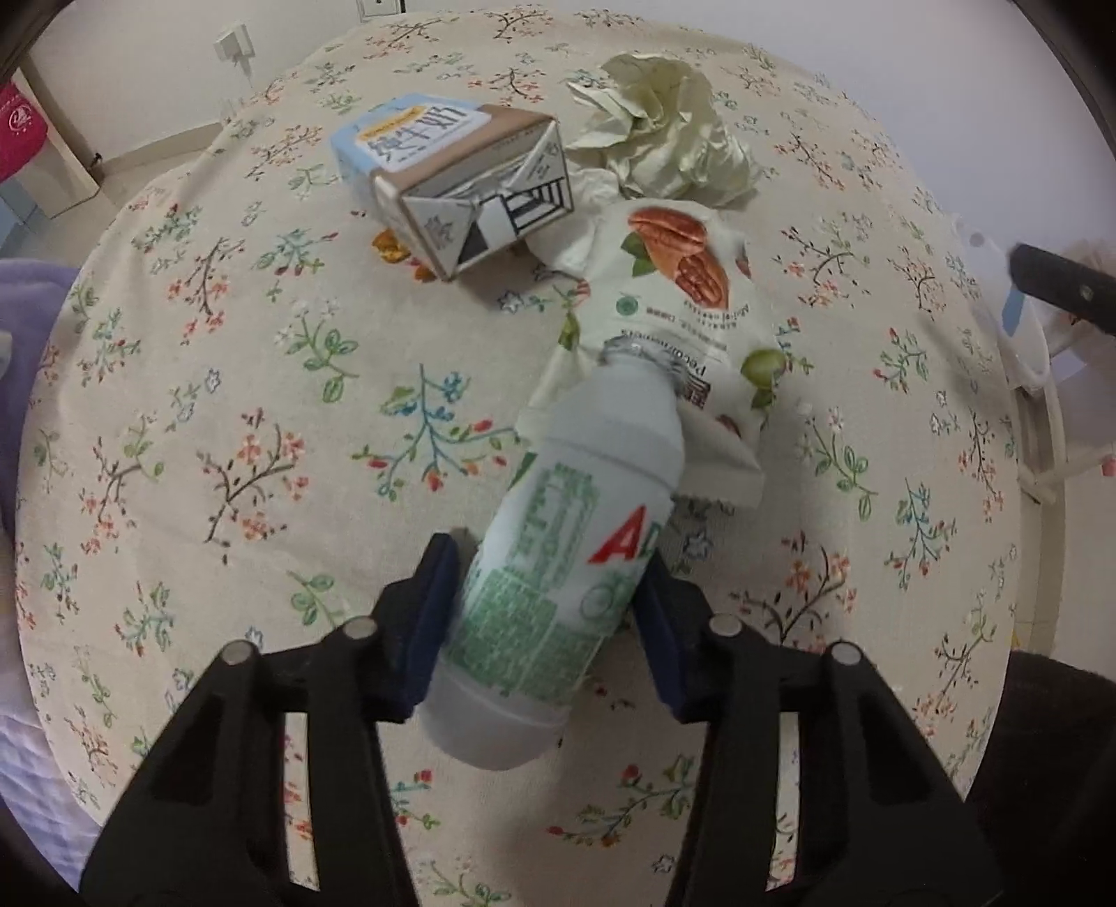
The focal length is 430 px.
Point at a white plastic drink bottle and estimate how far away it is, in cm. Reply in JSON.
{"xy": [556, 571], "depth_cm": 8.8}
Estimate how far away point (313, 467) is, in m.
0.129
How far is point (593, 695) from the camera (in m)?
0.111
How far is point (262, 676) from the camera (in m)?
0.061
